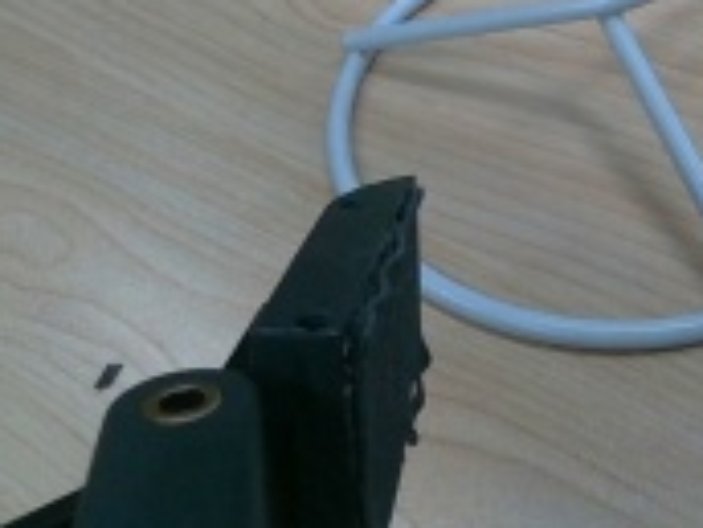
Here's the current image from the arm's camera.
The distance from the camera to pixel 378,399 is 8 centimeters.
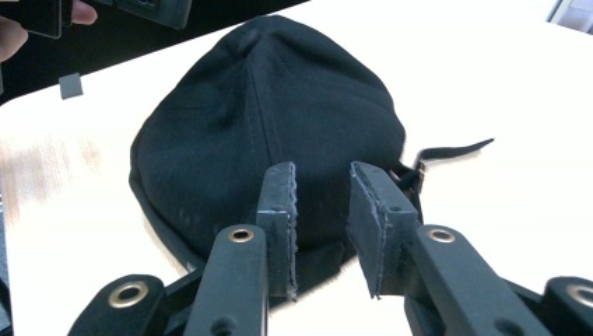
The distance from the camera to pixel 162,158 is 18 centimeters.
